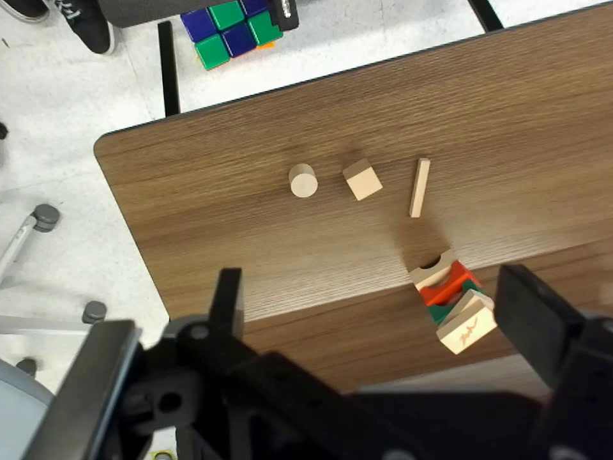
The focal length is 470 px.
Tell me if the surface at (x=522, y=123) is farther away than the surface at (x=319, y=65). No
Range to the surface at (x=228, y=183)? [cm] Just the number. 52.8
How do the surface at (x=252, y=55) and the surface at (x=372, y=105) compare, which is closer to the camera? surface at (x=372, y=105)
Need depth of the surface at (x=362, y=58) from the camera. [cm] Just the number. 118.4
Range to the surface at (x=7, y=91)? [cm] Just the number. 113.6
